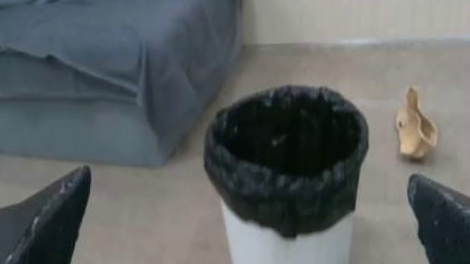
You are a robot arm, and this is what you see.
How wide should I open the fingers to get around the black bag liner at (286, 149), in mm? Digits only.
220
